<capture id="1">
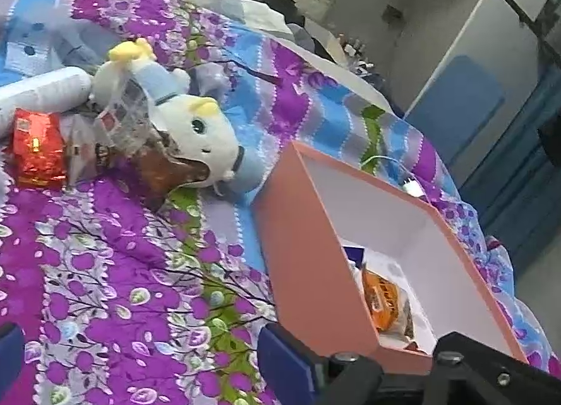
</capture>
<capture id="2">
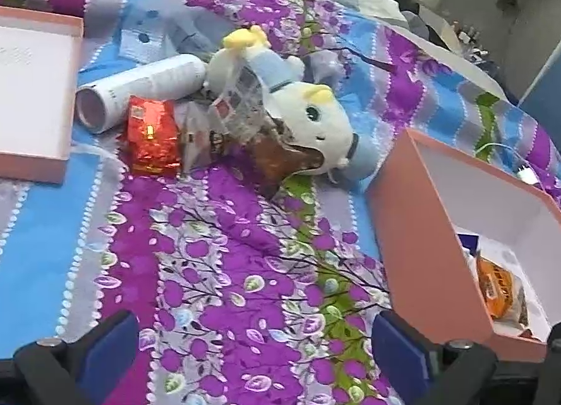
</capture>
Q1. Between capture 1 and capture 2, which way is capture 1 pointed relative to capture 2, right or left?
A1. right

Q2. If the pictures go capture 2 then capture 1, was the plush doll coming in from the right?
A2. yes

